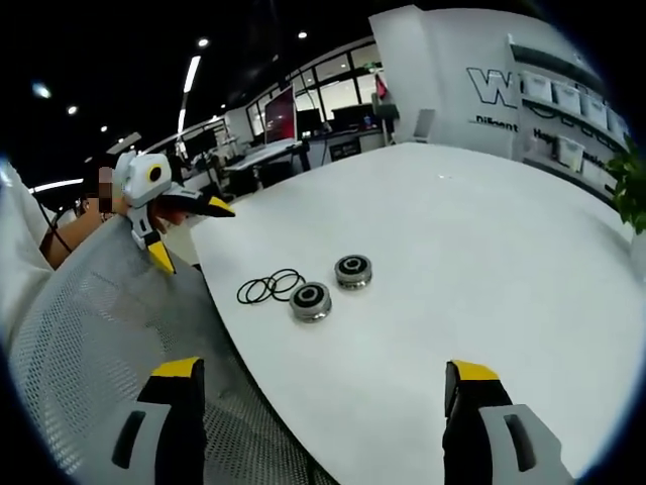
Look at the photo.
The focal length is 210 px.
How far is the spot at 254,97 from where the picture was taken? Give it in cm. 393.6 cm
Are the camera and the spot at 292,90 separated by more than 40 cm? Yes
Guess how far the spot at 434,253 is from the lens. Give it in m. 0.251 m
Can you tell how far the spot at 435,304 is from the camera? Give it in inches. 7.4 in
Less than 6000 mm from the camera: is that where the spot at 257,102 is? Yes
